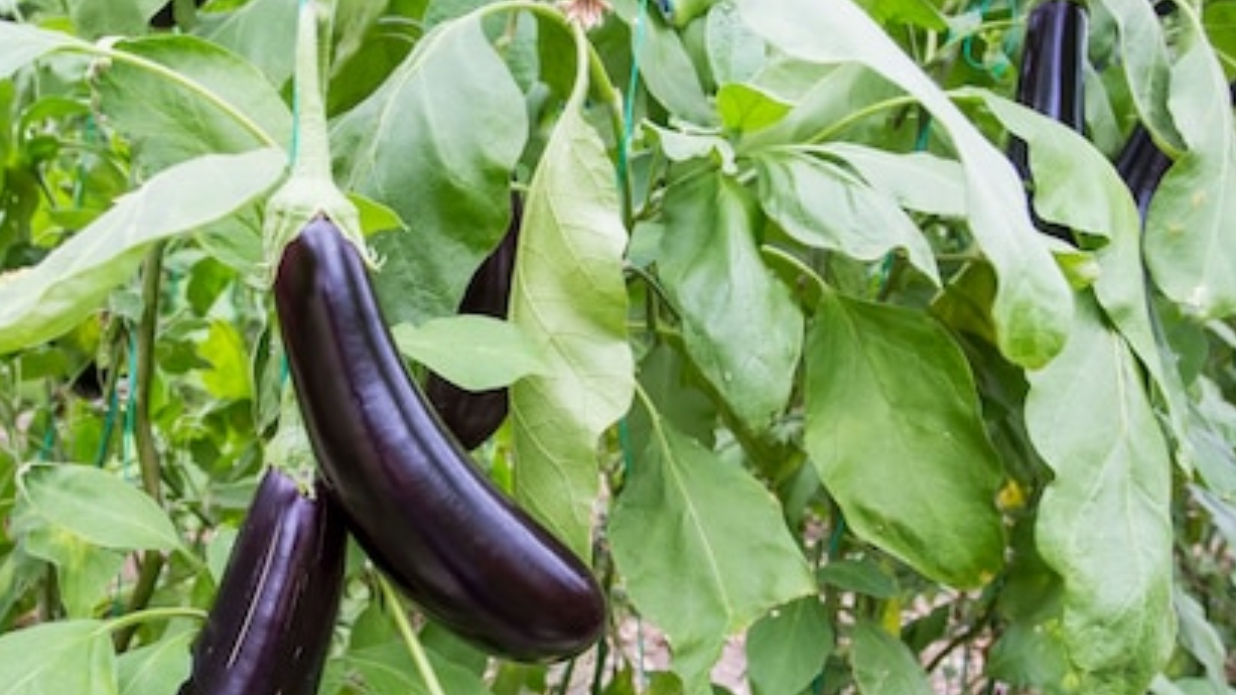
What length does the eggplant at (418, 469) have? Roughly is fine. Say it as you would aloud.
eighteen centimetres
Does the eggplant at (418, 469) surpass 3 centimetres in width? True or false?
true
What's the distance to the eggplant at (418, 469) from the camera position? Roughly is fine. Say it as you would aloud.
sixty centimetres
